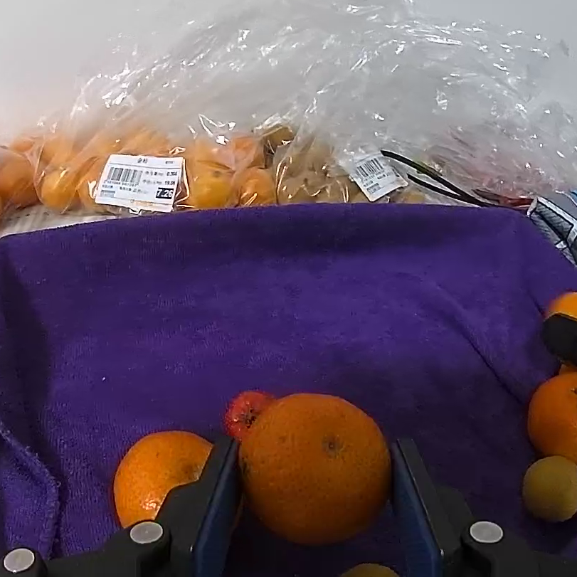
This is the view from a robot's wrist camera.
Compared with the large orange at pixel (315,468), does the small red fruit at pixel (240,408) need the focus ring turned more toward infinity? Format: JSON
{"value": "yes"}
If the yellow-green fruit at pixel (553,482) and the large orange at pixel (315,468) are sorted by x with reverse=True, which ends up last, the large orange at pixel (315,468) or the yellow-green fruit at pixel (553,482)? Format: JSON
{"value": "the large orange"}
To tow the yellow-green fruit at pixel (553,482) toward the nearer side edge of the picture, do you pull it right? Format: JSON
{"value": "yes"}
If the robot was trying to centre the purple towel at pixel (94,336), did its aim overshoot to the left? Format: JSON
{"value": "no"}
